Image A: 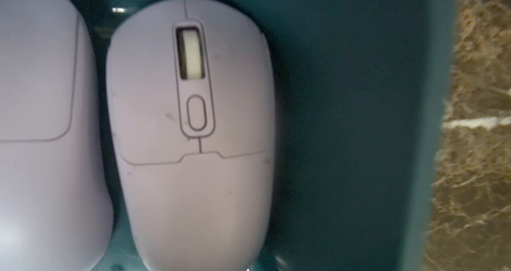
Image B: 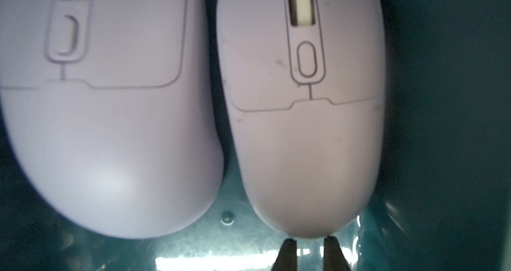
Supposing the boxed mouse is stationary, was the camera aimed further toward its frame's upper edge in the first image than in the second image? yes
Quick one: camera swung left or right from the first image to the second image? left
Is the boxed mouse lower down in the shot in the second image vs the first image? no
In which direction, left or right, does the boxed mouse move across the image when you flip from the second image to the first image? left
